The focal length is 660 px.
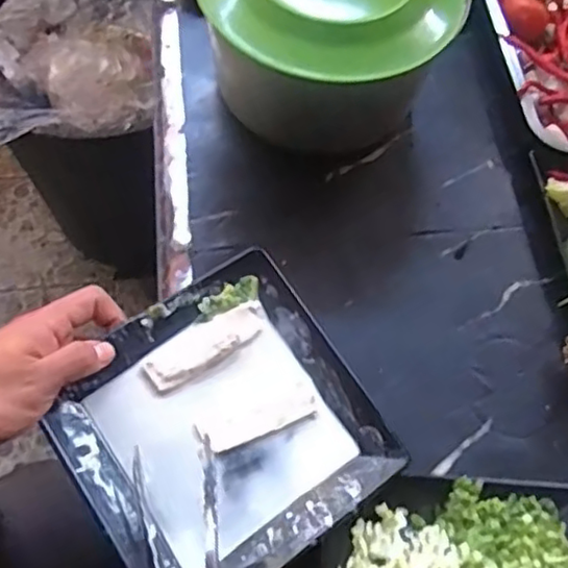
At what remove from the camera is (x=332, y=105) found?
638 mm

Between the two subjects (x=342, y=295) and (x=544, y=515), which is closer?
(x=544, y=515)

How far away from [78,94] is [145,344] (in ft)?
2.235

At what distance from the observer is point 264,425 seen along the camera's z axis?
0.484 meters

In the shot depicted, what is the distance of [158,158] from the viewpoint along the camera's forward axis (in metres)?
0.636

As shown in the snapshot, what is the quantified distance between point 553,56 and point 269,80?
0.305 m

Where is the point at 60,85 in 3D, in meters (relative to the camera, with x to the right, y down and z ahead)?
(-0.350, -0.312, 1.033)

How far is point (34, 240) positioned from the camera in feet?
4.915

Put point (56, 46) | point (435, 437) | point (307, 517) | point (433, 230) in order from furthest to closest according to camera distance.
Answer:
point (56, 46), point (433, 230), point (435, 437), point (307, 517)

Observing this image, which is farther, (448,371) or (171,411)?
(448,371)

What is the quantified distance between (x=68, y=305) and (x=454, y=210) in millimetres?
362

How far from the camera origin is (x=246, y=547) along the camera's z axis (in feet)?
1.505

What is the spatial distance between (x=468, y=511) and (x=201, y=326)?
0.237m

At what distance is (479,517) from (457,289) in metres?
0.195

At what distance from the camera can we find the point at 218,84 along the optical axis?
64.5 centimetres

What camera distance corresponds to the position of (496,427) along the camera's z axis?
54.9 cm

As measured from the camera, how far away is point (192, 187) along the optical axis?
620 millimetres

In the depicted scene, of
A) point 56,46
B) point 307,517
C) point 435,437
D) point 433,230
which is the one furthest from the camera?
point 56,46

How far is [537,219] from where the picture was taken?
630 millimetres

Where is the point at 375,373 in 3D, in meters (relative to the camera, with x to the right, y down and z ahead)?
(0.077, 0.074, 0.560)

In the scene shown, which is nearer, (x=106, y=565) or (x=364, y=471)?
(x=364, y=471)

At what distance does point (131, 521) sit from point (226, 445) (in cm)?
7.7

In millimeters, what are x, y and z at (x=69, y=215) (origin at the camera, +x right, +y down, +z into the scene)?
(-415, -134, 1291)
